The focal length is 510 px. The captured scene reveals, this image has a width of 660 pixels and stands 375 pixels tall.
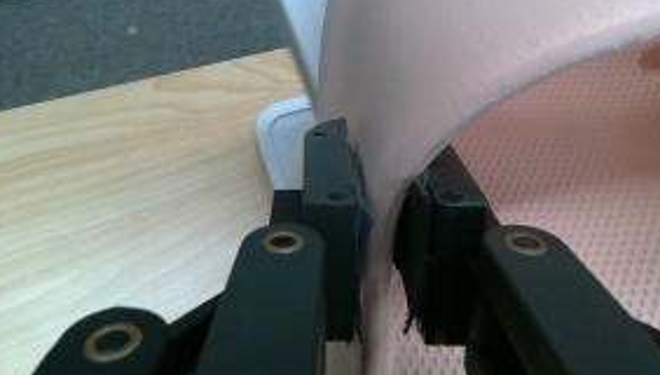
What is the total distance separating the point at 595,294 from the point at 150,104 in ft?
1.026

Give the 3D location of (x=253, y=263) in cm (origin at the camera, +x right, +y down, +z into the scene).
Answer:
(-1.1, 1.0, 7.1)

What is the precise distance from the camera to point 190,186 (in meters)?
0.318

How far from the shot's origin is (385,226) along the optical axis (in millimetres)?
91

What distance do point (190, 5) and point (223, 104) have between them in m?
0.858

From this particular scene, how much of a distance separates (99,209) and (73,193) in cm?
1.9

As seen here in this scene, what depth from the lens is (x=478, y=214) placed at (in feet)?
0.262

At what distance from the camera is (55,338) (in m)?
0.283

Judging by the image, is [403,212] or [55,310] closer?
[403,212]

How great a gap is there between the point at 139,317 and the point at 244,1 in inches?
45.02

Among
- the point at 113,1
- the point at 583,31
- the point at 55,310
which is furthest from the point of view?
the point at 113,1

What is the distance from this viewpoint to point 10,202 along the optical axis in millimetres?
299

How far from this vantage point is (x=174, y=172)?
0.319 meters

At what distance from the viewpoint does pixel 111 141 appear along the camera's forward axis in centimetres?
31.9

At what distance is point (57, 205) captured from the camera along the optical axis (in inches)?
11.92

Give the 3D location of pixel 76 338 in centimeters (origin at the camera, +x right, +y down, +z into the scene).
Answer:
(-3.0, 1.8, 6.1)

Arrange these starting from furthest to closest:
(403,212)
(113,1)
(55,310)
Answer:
(113,1) → (55,310) → (403,212)

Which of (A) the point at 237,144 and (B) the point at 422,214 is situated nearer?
(B) the point at 422,214

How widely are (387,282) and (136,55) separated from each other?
1067 millimetres

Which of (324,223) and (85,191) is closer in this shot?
(324,223)

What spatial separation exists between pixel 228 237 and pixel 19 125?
0.491 feet

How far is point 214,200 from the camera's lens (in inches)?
12.53

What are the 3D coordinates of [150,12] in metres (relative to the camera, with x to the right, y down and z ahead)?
(-0.387, -0.377, 1.069)
